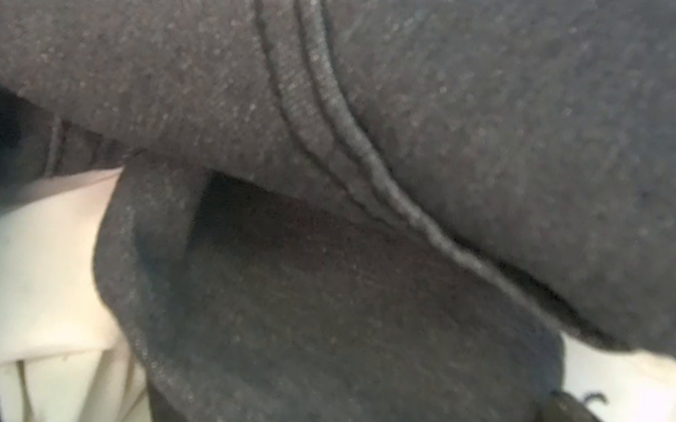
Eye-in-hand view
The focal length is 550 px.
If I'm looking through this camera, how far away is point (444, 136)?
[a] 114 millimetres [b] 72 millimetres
b
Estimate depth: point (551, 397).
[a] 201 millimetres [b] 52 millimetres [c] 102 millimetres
c
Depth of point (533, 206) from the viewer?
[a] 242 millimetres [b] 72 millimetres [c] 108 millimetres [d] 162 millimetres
b
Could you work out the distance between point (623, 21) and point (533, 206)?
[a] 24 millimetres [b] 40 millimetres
a
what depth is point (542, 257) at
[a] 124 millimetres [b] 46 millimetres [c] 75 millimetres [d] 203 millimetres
c
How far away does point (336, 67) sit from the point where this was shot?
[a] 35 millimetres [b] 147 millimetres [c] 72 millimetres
c
